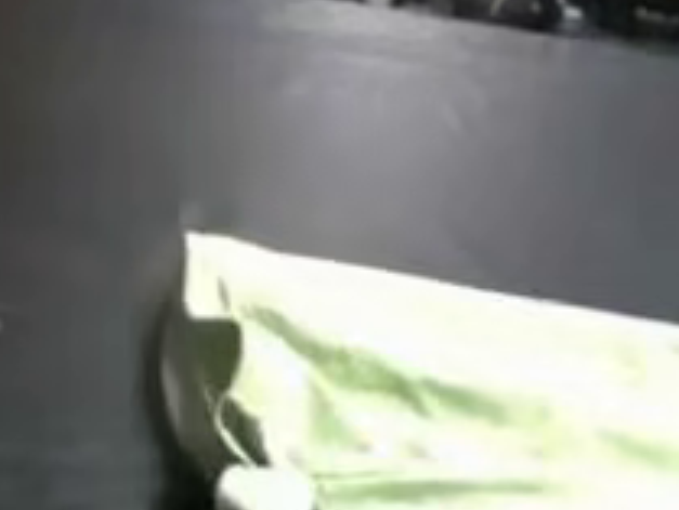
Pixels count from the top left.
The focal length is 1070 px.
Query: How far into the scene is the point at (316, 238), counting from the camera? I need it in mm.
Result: 354
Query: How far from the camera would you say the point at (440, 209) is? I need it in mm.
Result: 394
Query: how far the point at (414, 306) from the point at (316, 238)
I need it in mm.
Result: 57
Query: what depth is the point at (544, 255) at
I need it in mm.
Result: 381
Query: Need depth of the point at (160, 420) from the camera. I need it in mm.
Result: 258
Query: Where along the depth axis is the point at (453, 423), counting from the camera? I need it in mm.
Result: 279
